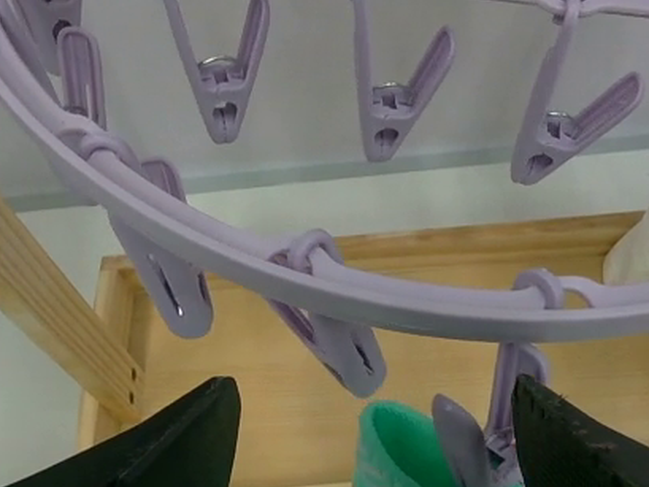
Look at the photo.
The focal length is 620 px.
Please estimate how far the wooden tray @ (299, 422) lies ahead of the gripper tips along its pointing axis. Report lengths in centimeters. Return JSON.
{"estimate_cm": 18.5}

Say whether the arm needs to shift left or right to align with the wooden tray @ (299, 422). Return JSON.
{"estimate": "left"}

